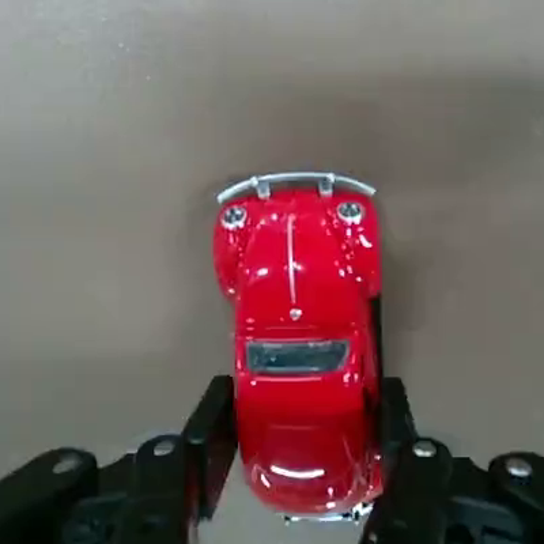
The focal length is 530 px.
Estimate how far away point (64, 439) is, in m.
0.184
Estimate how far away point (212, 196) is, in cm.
15.4
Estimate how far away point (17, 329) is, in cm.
17.1
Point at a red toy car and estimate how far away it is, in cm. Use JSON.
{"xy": [298, 348], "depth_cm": 13.1}
